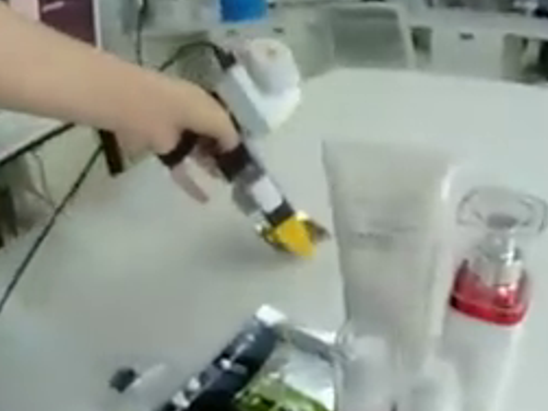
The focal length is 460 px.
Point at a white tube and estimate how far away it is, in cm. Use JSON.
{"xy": [389, 189], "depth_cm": 20.4}
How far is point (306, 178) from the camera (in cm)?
62.4
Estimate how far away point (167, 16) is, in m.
3.194
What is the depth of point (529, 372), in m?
0.310
